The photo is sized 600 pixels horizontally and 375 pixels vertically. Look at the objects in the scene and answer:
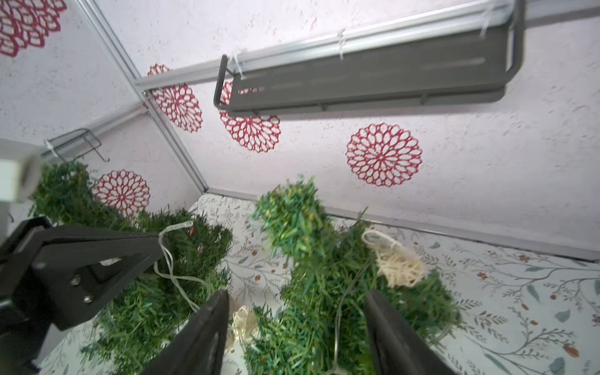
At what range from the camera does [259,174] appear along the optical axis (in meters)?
0.74

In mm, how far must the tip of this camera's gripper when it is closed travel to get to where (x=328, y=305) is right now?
98

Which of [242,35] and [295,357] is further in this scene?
[242,35]

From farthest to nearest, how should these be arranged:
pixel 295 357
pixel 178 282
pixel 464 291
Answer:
pixel 464 291 > pixel 178 282 > pixel 295 357

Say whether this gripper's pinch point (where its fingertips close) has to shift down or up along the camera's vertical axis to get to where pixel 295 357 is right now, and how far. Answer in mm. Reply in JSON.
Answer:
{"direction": "down", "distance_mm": 79}

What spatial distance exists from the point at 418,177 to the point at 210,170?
2.408 ft

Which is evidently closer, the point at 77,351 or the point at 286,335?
the point at 286,335

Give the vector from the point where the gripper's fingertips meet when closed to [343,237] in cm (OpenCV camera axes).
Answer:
(4.2, -0.4, 9.9)

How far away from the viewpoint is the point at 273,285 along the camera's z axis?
0.51 m

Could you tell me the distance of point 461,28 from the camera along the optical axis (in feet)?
0.95

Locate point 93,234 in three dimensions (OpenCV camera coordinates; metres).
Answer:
(-0.154, 0.036, 0.158)

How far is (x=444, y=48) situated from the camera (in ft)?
0.98

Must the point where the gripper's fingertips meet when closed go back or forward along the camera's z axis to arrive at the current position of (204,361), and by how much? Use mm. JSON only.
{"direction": "back", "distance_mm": 20}

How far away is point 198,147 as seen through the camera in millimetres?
785

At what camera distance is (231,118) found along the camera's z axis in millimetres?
631

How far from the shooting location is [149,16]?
522 millimetres

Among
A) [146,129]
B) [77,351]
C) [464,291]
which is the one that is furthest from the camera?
[146,129]

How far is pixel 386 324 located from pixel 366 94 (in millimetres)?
315

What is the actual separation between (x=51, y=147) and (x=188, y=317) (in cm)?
58.1

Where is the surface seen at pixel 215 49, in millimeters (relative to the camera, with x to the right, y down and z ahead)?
(-197, -301, 503)

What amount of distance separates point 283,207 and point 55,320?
0.18 meters

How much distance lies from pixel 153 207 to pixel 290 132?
60.0cm

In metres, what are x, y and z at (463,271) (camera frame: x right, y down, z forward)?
(0.343, 0.169, 0.432)

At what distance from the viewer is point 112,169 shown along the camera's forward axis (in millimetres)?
662

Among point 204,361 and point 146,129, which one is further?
point 146,129

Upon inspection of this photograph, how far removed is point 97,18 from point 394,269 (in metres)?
0.90

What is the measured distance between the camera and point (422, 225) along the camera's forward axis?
53.2 cm
